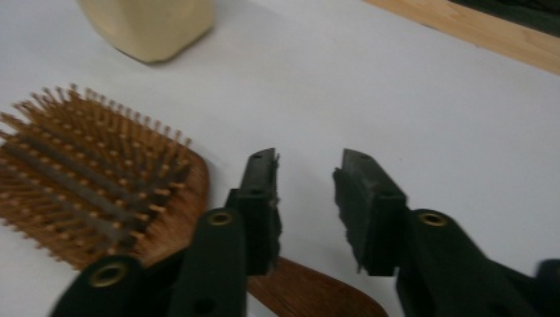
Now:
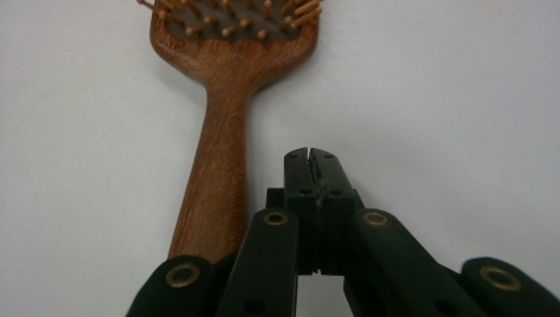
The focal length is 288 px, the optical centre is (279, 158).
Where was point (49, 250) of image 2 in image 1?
out of view
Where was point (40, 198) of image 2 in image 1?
out of view
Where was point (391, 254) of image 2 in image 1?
on the gripper
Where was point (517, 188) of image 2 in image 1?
out of view
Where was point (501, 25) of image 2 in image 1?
hidden
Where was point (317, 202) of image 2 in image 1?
on the gripper
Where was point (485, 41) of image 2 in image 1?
hidden
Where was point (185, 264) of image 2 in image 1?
on the gripper
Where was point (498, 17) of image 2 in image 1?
hidden
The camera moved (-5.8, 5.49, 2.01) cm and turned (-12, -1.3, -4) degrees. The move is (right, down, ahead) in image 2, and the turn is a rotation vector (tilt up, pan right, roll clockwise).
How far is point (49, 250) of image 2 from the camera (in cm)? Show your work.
Same point in image 1: out of view, so can't triangulate
Depth ≈ 11.3 cm
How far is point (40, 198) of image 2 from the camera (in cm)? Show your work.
Same point in image 1: out of view, so can't triangulate
Depth ≈ 12.0 cm
